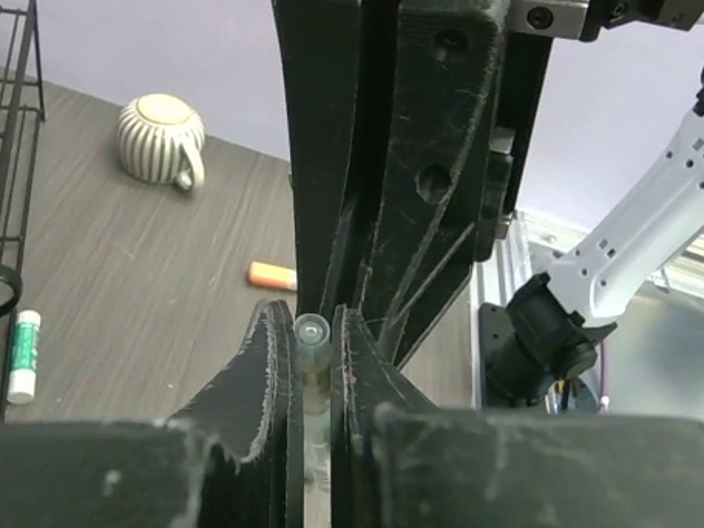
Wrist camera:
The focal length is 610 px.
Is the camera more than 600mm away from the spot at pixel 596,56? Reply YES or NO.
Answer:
YES
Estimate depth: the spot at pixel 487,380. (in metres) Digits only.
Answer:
0.644
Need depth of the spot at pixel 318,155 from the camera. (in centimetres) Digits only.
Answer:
15.4
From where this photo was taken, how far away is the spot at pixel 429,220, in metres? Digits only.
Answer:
0.151
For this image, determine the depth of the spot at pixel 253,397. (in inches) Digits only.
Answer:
3.4
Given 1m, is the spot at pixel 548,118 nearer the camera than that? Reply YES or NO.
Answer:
YES
